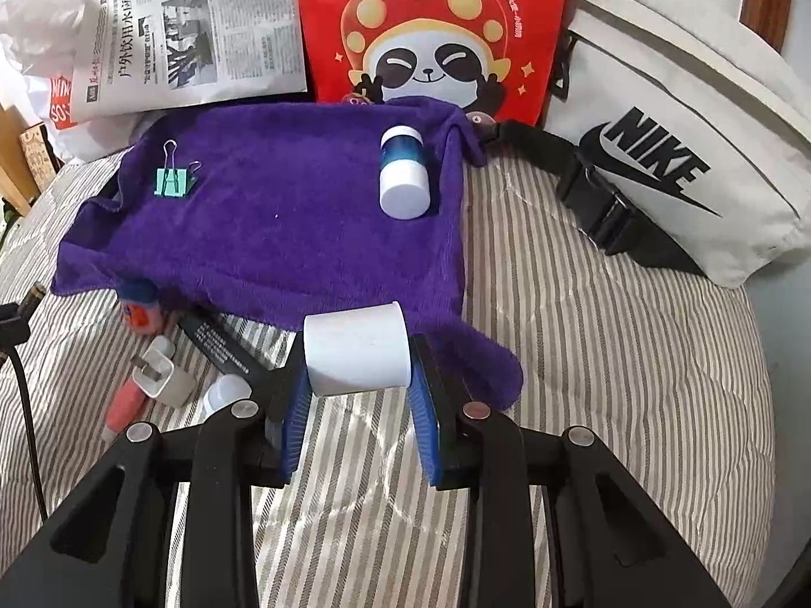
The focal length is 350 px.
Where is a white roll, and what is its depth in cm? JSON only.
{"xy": [354, 350], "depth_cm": 10.5}
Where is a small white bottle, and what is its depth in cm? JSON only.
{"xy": [402, 175], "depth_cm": 23.7}
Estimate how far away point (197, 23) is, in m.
0.27
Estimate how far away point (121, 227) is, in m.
0.28
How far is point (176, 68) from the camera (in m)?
0.30
